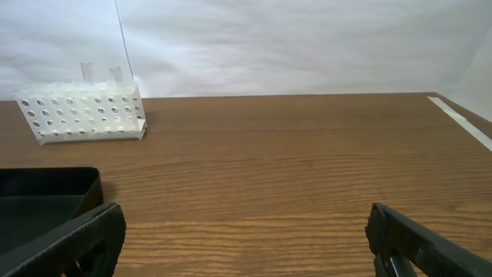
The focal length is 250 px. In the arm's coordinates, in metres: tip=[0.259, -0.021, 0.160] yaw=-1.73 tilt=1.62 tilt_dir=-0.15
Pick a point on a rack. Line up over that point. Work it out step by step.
Rack: pixel (83, 111)
Spot straight below the gripper: below the image
Error right in the image ≈ -0.297 m
Error up in the image ≈ 0.298 m
Image right, in the arm's axes = (cos(yaw), sin(yaw)) = (cos(-1.73), sin(-1.73)) = (-0.159, -0.987)
Image up, in the arm's axes = (-sin(yaw), cos(yaw)) = (0.987, -0.159)
Move = error right * image right + error up * image up = -0.297 * (-0.159, -0.987) + 0.298 * (0.987, -0.159) = (0.341, 0.246) m
Goal = tip + move = (0.259, -0.021) + (0.341, 0.246) = (0.600, 0.225) m
Length of the move = sqrt(0.341^2 + 0.246^2) = 0.420 m
Already lined up (within 0.02 m)? 0.420 >= 0.02, so no
